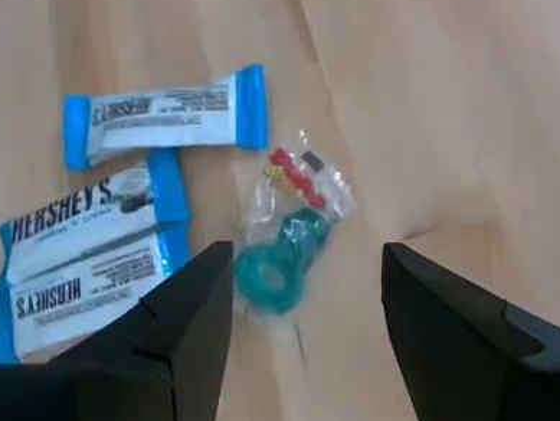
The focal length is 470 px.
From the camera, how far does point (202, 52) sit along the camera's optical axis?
0.208 meters

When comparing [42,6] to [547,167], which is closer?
[547,167]

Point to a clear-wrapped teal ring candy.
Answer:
(280, 264)

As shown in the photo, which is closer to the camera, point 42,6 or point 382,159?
point 382,159

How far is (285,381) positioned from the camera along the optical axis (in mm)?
167

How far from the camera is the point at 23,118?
0.228 metres

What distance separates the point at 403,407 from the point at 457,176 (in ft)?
0.262

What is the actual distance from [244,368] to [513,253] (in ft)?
0.331

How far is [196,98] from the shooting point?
0.610 feet

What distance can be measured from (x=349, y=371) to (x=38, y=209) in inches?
5.74

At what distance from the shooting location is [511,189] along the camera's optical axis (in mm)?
161

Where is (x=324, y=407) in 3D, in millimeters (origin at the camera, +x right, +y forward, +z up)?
(15, 161, -66)

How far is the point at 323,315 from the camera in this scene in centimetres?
16.8

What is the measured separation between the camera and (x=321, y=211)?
176 mm

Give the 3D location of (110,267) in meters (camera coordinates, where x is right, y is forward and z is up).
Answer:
(-0.067, 0.185, -0.022)

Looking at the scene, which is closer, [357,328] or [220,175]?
[357,328]

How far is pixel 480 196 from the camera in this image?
0.163 meters

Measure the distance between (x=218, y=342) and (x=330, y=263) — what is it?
90 millimetres
